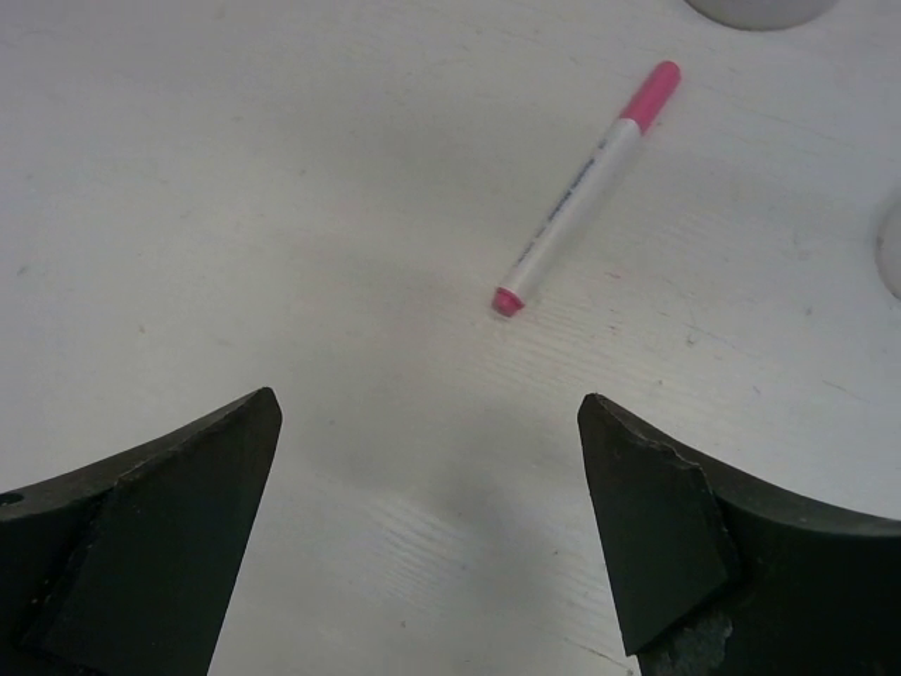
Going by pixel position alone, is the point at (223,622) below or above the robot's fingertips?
below
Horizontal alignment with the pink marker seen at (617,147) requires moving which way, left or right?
right
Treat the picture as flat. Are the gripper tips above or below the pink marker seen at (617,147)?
below
